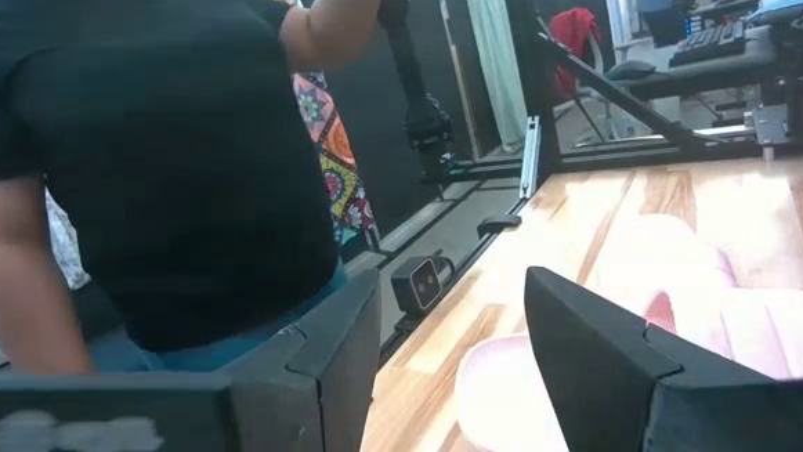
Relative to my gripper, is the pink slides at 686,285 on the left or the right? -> Right.
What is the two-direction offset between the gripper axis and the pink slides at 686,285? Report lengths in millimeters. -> Right by 150 millimeters, down by 80 millimeters.
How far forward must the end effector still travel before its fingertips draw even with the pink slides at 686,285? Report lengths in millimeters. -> ~132 millimeters.
